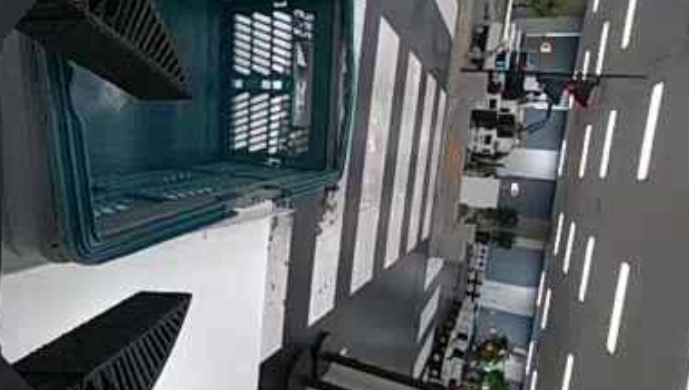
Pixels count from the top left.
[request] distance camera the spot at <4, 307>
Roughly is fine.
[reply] 28 cm from the camera.
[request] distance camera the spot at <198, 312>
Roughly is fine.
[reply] 48 cm from the camera.
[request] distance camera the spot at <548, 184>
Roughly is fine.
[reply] 1387 cm from the camera.
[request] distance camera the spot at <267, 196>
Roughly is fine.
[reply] 31 cm from the camera.
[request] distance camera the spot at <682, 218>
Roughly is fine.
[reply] 401 cm from the camera.
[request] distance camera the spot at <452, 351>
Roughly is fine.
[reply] 925 cm from the camera.
